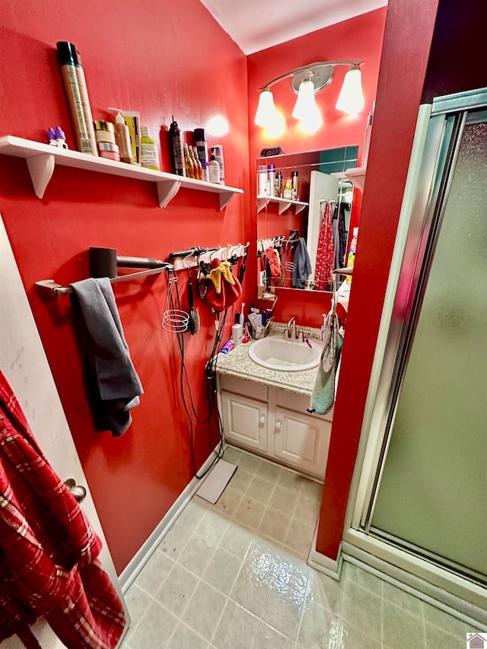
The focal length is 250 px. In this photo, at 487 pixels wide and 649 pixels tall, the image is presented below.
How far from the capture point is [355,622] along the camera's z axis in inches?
44.8

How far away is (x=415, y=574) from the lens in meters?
1.22

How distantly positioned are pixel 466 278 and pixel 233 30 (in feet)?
5.79

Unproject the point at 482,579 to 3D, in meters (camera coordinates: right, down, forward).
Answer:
(1.07, 1.14, 1.13)

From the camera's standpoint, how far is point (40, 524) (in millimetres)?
546

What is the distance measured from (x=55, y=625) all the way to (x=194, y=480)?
48.0 inches

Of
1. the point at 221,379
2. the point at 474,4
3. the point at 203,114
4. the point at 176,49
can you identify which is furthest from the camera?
the point at 221,379

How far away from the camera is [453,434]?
1.00m

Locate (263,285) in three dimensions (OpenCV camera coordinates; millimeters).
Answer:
(162, -312, 2037)

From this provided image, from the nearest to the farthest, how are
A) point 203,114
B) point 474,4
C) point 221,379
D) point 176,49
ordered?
point 474,4 → point 176,49 → point 203,114 → point 221,379

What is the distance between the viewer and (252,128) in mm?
1723

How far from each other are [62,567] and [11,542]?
18 centimetres

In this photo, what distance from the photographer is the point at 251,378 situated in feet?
5.07

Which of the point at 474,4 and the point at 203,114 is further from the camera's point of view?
the point at 203,114

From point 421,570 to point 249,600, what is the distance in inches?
32.8

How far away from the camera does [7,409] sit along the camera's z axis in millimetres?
499

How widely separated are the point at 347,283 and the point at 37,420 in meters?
1.70

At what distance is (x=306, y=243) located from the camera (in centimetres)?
184

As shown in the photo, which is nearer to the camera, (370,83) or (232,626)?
(232,626)

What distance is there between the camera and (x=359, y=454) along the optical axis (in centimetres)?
109

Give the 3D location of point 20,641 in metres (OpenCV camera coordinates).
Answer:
(-0.51, 0.73, 0.58)

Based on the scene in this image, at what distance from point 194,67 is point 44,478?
1.73m

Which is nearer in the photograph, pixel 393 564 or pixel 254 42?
pixel 393 564
